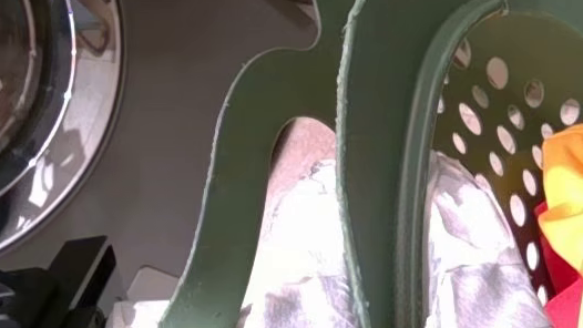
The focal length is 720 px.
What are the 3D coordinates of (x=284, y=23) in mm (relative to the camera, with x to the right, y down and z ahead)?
(-9, -197, 1031)

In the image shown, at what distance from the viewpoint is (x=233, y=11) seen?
39.02 inches

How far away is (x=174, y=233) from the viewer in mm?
1080

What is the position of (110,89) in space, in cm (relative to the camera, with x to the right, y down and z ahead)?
(-23.1, -9.4, 93.6)

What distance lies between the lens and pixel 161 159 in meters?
1.023

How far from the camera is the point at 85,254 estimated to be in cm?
22.9

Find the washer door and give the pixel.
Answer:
(84,30)

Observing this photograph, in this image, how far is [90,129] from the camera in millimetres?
957

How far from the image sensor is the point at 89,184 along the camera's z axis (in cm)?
99.8

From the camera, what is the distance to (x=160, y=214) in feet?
3.521

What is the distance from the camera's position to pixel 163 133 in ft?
3.309
